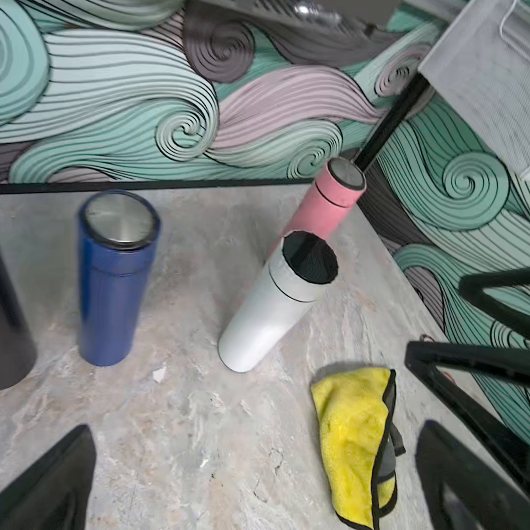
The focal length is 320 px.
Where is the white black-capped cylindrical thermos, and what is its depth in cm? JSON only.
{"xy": [264, 321], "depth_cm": 35.4}
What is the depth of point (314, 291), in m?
0.30
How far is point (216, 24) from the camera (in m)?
0.46
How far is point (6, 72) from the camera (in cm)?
40.4
